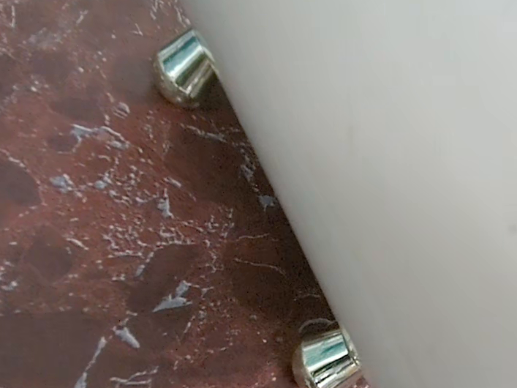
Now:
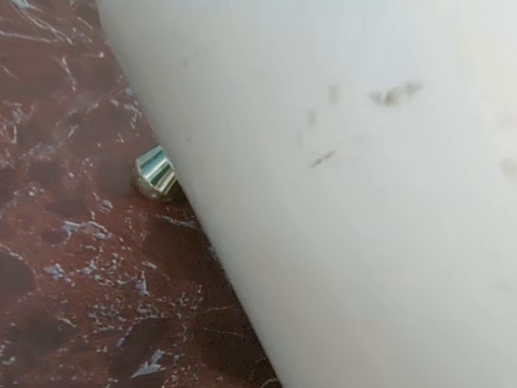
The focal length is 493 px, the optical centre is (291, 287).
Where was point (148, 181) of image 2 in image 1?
[172, 81]
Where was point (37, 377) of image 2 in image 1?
[43, 306]
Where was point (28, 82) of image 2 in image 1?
out of view
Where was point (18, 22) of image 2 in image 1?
out of view
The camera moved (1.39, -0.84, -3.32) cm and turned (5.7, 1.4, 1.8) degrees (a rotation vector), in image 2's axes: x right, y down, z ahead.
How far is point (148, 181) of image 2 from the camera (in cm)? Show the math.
Match in image 1: (172, 81)
Lens distortion: small, but non-square pixels can throw off triangulation
Depth: about 23.3 cm
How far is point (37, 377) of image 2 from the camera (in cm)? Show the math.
Match in image 1: (43, 306)
Lens distortion: small, but non-square pixels can throw off triangulation
Depth: about 19.2 cm
